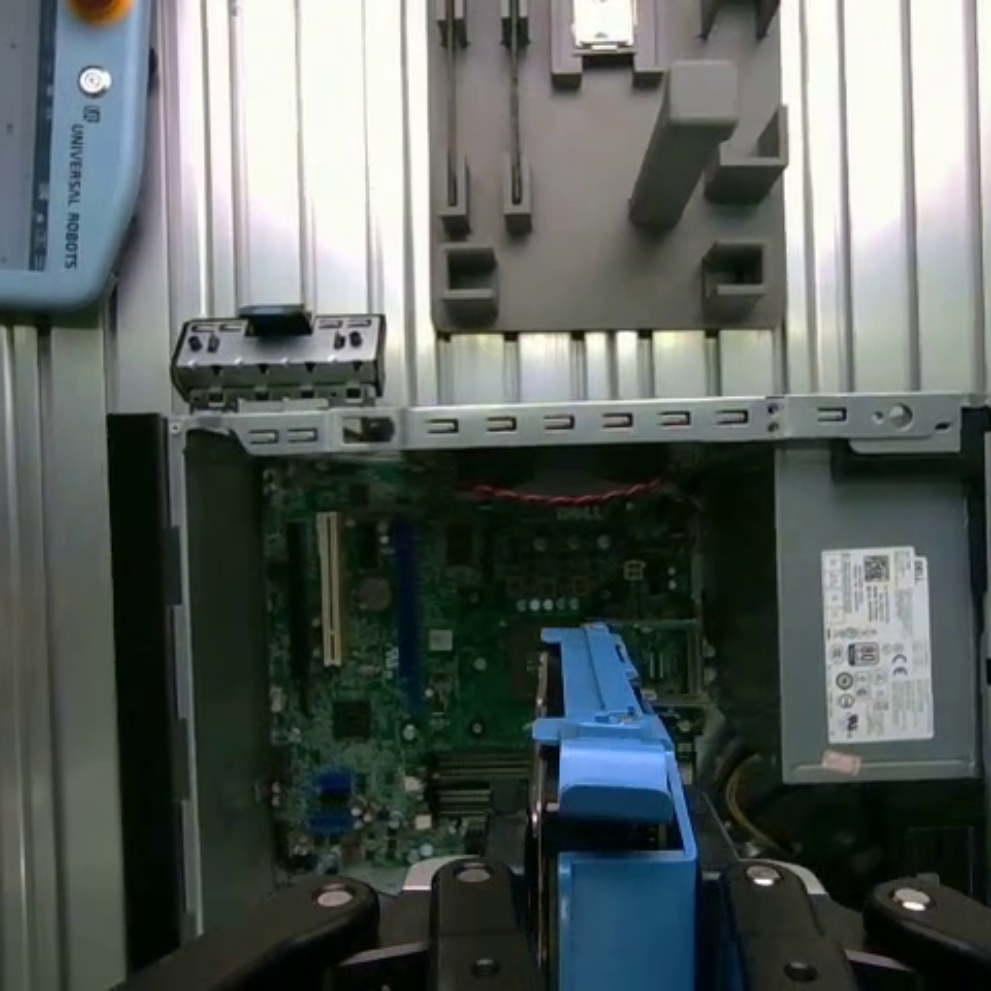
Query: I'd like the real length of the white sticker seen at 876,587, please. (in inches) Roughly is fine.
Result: 3 inches
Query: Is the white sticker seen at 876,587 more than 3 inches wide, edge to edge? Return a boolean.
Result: false
